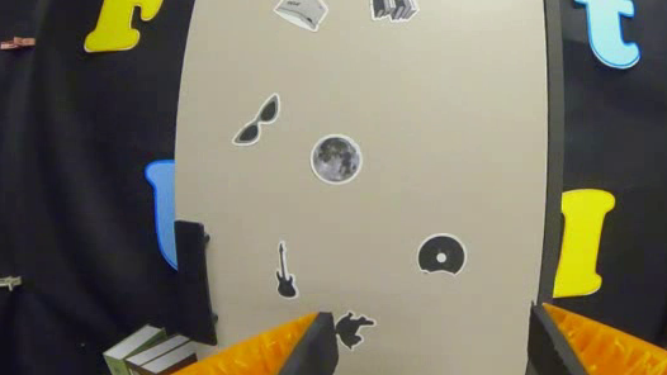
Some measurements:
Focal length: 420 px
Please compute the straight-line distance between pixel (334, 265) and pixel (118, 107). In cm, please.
I'd say 85.6 centimeters.
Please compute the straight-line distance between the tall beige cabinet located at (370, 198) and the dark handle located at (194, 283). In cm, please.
I'd say 20.2 centimeters.
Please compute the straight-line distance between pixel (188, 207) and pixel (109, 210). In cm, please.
I'd say 72.4 centimeters.
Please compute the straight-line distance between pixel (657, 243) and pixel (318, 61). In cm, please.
I'd say 94.8 centimeters.
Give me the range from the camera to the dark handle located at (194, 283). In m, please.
Around 0.392 meters.
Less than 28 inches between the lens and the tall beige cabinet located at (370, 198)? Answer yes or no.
yes
